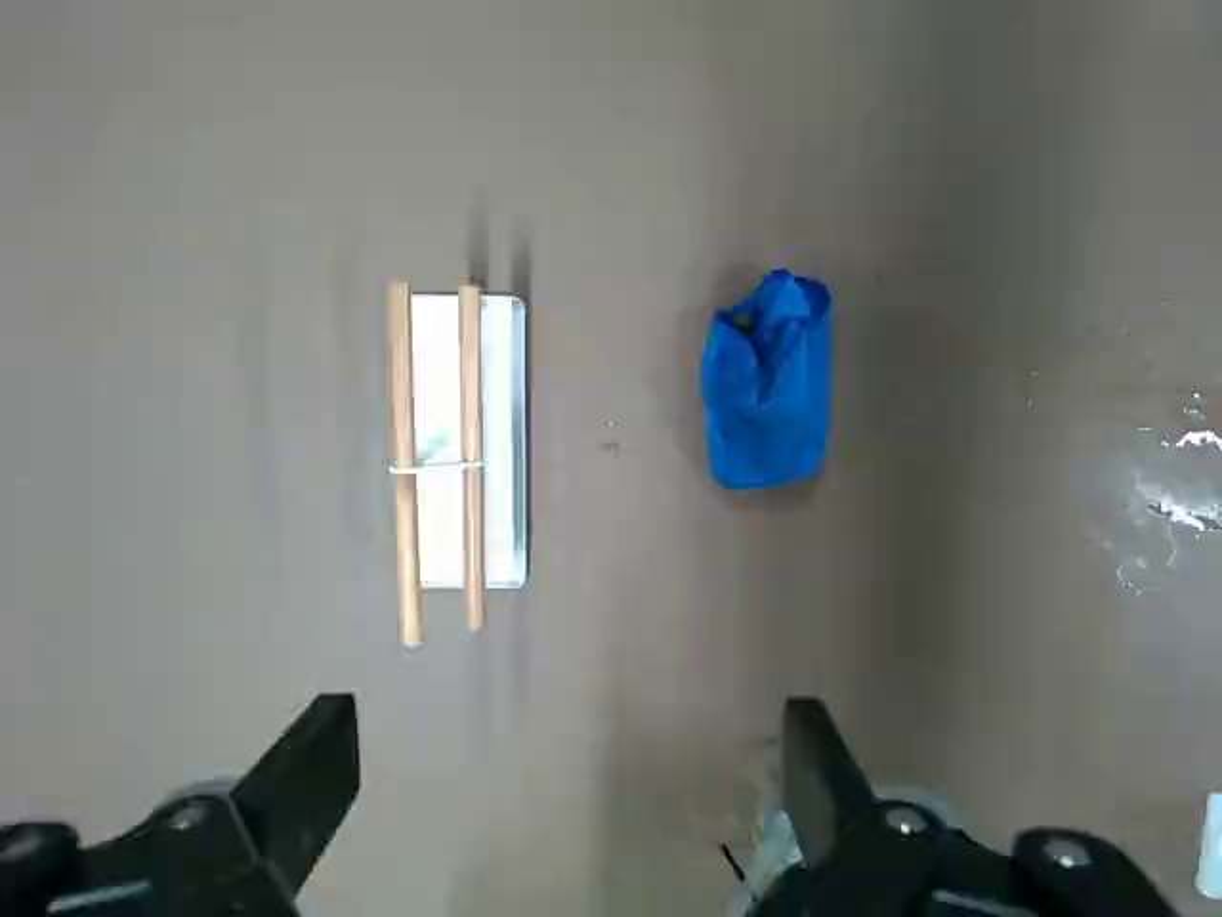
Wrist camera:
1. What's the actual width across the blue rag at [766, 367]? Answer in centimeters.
9.9
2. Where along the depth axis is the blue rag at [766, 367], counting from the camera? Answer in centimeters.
57.0
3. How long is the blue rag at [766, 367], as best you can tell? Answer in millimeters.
163
